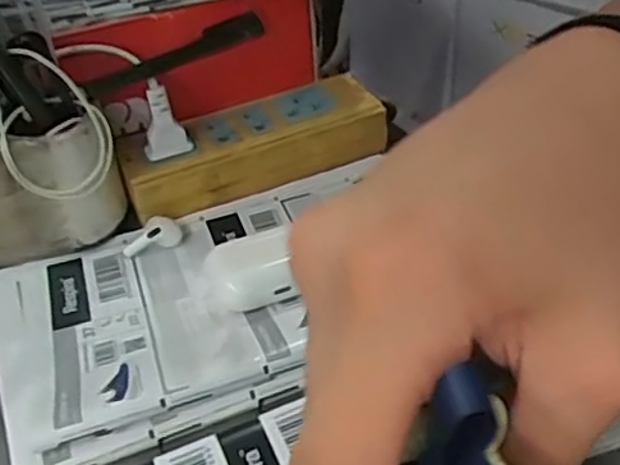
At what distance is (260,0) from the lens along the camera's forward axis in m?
0.423

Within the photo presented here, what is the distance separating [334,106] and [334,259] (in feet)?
0.973

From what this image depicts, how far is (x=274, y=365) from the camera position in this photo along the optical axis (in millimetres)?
307

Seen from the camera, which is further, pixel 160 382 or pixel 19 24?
pixel 19 24

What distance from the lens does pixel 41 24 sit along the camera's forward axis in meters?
0.393

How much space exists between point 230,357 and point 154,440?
0.148 feet

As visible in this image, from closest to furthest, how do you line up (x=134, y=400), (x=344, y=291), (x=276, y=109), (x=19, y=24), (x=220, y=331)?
1. (x=344, y=291)
2. (x=134, y=400)
3. (x=220, y=331)
4. (x=19, y=24)
5. (x=276, y=109)

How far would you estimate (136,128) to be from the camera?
0.438 metres

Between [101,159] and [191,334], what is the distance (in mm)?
104

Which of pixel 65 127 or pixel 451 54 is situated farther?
pixel 451 54

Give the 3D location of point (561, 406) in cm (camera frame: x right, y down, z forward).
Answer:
(5.3, 3.7, 15.7)

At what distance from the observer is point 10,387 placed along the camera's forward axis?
0.323 m

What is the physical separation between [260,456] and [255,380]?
34 mm

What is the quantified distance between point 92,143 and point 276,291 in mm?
121

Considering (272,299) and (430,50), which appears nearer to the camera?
(272,299)

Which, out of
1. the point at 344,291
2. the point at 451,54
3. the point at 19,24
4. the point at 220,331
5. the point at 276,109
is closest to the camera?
the point at 344,291

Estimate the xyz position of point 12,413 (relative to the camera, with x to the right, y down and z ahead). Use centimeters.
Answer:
(-12.4, 7.5, 30.7)

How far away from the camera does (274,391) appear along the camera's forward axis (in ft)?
1.021

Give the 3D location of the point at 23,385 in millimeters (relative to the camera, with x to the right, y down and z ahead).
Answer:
(-124, 66, 321)

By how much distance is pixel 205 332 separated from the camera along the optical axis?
0.334 metres

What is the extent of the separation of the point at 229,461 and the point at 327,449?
154mm

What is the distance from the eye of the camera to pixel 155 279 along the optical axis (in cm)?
37.7

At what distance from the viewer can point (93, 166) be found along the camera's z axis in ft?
1.220
